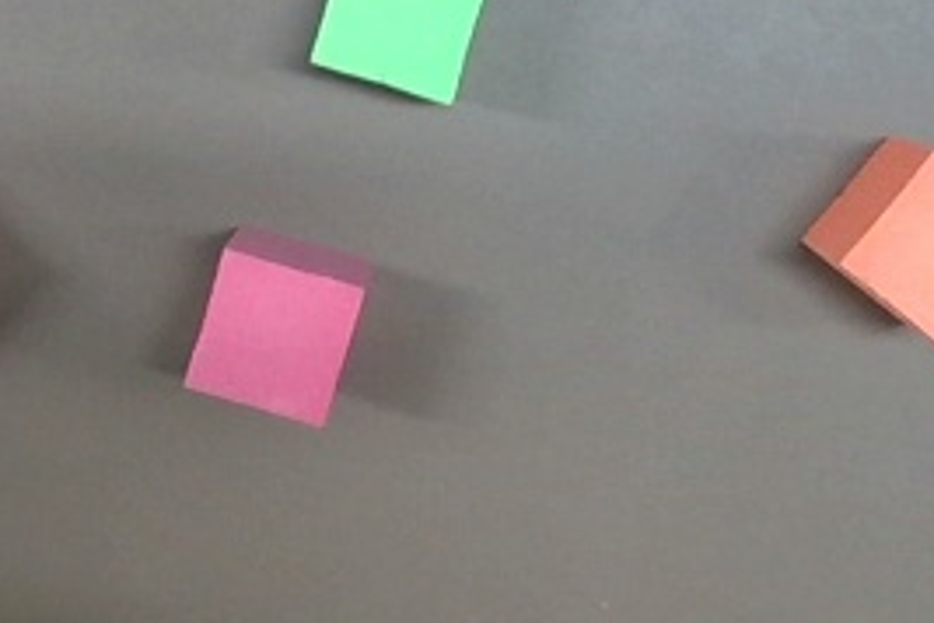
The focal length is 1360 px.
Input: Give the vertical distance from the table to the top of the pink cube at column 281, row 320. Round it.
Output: around 6 centimeters
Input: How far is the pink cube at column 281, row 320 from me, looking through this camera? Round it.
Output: around 54 centimeters
